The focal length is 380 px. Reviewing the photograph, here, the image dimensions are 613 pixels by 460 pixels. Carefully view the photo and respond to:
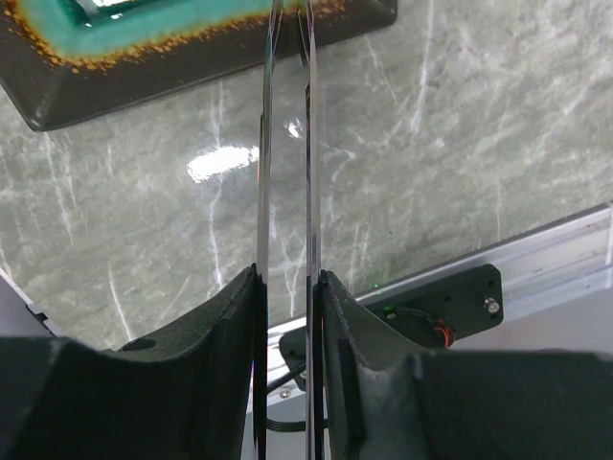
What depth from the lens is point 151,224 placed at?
265 mm

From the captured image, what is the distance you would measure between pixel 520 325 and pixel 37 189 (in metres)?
0.42

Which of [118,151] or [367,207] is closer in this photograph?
[118,151]

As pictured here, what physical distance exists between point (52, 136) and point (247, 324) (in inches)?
7.91

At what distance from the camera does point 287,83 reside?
0.765 ft

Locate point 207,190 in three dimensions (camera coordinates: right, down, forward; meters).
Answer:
(-0.067, -0.029, 0.259)

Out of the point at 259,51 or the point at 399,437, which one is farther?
the point at 259,51

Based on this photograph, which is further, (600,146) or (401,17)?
(600,146)

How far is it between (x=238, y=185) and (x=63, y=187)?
0.374 feet

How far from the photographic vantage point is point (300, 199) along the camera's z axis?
0.27m

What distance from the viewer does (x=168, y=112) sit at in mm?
232

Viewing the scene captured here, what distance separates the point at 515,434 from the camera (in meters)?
0.03

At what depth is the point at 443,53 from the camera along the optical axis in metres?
0.24

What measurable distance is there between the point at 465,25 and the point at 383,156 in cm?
9.4

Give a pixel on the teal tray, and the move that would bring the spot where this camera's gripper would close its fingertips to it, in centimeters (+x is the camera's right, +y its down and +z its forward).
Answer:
[116,81], offset (-9.5, -9.8, 4.9)

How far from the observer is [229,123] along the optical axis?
0.24 metres

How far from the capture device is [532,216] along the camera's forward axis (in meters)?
0.31

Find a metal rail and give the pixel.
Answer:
[536, 259]

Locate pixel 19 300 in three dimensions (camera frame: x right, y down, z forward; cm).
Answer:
(-23.2, 5.5, 30.1)
